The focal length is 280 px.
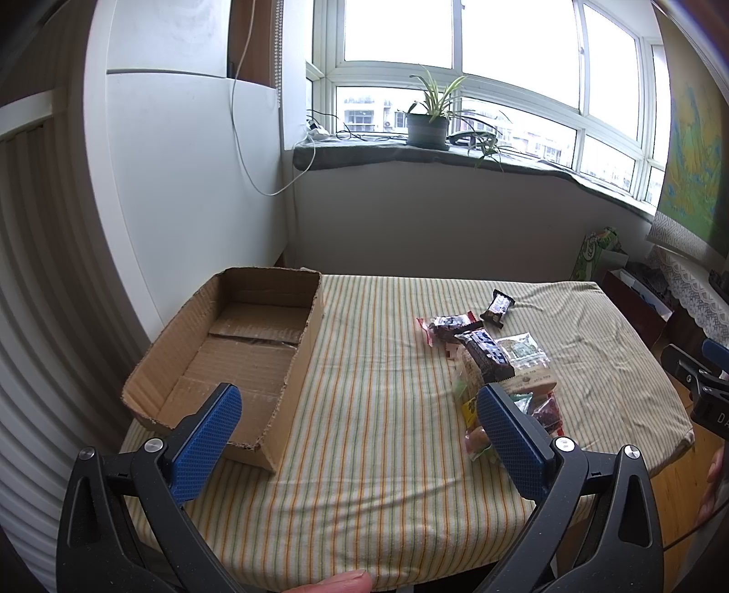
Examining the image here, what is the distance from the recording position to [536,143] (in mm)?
1249

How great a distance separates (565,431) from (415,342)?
226mm

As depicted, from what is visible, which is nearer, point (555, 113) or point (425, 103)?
point (425, 103)

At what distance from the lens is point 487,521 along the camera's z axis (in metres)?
0.17

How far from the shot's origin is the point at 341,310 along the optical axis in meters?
0.41

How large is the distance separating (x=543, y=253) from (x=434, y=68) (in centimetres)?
111.7

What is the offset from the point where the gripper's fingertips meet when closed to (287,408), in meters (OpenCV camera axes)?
(-0.064, 0.058, 0.101)

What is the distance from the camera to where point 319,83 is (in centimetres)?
112.2

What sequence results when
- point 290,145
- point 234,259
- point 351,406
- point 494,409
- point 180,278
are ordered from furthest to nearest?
point 290,145 → point 234,259 → point 180,278 → point 351,406 → point 494,409

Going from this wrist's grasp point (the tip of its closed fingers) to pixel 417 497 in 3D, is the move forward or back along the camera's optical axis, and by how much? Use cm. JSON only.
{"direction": "forward", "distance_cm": 6.6}

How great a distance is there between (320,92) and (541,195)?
1175mm

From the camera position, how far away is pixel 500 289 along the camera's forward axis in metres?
0.46

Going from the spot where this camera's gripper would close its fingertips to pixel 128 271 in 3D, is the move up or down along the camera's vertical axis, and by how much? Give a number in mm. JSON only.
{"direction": "up", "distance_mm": 73}

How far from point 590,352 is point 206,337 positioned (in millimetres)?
580

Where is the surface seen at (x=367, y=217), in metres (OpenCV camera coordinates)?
(0.024, -0.267, 0.840)

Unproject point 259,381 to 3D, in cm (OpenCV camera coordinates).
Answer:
(-11.3, 8.7, 29.6)

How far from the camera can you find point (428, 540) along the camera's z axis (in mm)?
163

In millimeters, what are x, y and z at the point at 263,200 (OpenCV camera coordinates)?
(-251, -270, 670)

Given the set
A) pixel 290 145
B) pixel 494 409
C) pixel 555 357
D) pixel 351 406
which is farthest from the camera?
pixel 290 145

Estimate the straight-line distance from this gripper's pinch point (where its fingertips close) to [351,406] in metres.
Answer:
0.16

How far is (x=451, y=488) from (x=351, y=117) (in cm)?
161.3

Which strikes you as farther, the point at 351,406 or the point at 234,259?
the point at 234,259

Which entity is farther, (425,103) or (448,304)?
(425,103)

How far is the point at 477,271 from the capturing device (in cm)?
91.7

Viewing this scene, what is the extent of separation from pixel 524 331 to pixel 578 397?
13.7cm

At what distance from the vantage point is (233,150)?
0.47 metres

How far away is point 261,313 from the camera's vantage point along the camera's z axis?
396 mm
